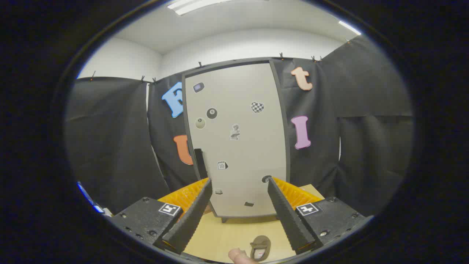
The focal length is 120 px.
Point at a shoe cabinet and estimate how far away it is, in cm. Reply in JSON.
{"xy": [236, 146], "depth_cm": 43.7}
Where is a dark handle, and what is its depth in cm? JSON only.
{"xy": [200, 163], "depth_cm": 42.8}
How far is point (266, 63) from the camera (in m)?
0.385
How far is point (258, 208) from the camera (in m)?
0.483
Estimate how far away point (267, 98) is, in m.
0.400
